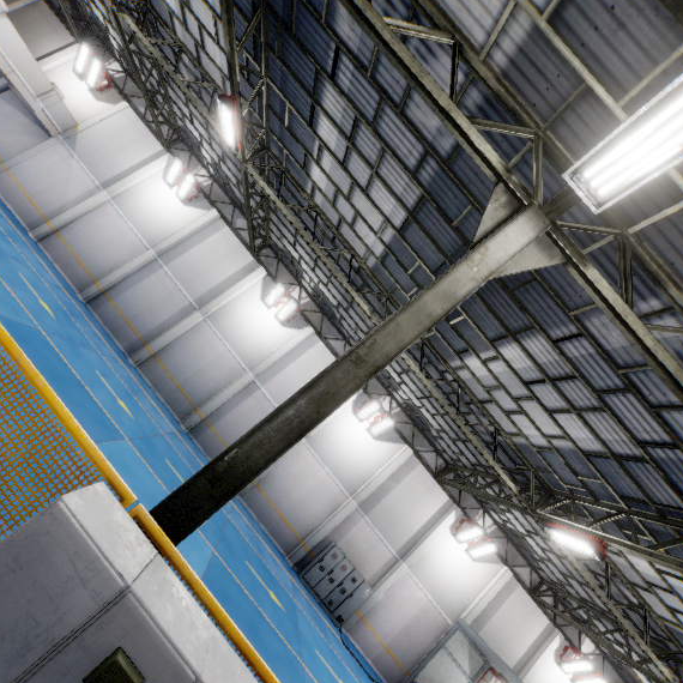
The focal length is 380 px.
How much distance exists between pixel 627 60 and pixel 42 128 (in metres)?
25.5

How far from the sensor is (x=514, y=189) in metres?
5.48

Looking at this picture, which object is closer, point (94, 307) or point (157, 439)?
point (157, 439)

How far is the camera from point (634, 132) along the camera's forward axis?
3.73 metres

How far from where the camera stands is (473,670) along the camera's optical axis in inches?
650

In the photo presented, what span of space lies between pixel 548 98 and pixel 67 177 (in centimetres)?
2249

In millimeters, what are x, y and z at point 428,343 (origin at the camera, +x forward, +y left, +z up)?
(13047, -2925, -72)

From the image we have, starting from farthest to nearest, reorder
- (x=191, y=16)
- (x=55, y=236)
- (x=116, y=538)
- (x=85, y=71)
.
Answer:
(x=85, y=71) > (x=55, y=236) > (x=191, y=16) > (x=116, y=538)

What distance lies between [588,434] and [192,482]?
951 centimetres

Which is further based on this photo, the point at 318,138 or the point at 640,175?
the point at 318,138

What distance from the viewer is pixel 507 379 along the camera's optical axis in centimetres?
1083

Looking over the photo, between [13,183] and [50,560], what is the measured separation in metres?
24.1

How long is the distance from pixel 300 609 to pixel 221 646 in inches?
540

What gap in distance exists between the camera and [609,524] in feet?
37.5

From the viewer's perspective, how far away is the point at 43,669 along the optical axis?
210 centimetres

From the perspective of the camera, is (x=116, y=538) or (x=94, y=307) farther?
(x=94, y=307)

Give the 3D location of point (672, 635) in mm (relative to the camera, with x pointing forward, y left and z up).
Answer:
(12558, -10833, -9642)

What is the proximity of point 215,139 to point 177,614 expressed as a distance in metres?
18.9

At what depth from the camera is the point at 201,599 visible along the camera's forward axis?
2.97 m

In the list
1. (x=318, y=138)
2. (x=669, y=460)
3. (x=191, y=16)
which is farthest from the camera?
(x=191, y=16)

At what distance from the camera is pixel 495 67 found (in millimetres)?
5848

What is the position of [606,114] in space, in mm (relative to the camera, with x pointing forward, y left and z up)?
(5118, -3440, 2944)

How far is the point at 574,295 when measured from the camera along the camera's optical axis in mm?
7281
